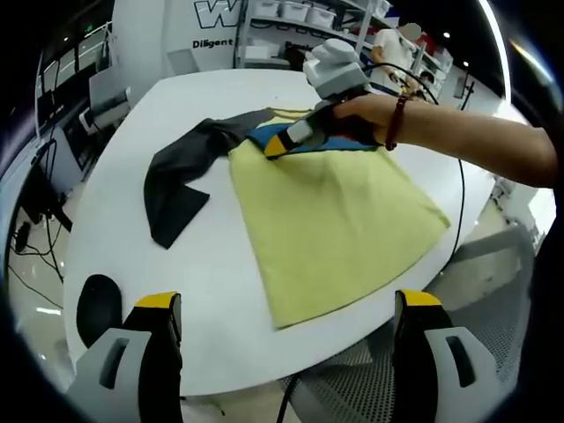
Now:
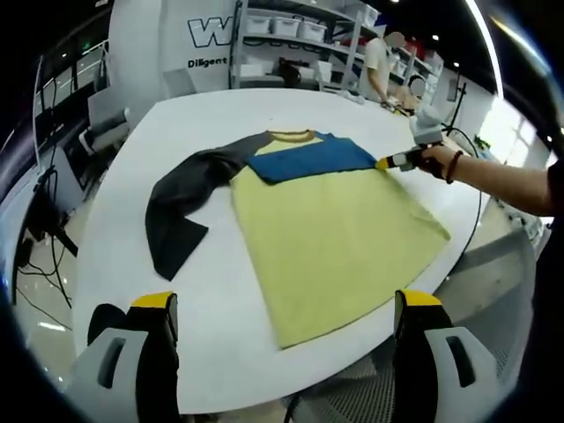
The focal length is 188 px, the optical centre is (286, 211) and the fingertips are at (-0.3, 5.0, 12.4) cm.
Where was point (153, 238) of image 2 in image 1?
[151, 207]
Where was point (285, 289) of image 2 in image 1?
[283, 264]
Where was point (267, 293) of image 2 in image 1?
[264, 269]
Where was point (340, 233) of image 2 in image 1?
[341, 210]
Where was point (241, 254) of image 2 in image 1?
[241, 224]
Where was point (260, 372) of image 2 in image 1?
[255, 354]
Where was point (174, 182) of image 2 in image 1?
[174, 152]
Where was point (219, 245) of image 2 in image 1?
[218, 215]
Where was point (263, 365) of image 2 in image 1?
[259, 346]
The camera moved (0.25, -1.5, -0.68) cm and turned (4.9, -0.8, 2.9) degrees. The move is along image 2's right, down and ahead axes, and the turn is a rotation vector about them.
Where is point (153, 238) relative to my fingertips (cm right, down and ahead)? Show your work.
In image 1: (151, 207)
Lens distortion: too large to triangulate
Estimated depth ≈ 20.6 cm
Right of the camera ≈ -18.0 cm
Down from the camera ≈ 3.7 cm
Offset = (right, down, depth) - fingertips = (-18.0, 3.7, 20.6) - (-0.3, 5.0, 12.4) = (-17.7, -1.3, 8.2) cm
Would closing now pinch that exact spot? no
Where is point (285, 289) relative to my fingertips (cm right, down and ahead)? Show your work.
In image 1: (283, 264)
Lens distortion: small
Corrected for the turn = (283, 264) rotated by (-4.9, 0.8, -2.9) degrees = (289, 282)
Shift in y = 282 - 289 = -7 px, too small to triangulate
Estimated depth ≈ 19.5 cm
Right of the camera ≈ -0.1 cm
Down from the camera ≈ 8.6 cm
Offset = (right, down, depth) - fingertips = (-0.1, 8.6, 19.5) - (-0.3, 5.0, 12.4) = (0.2, 3.6, 7.1) cm
Would closing now pinch that exact spot? no
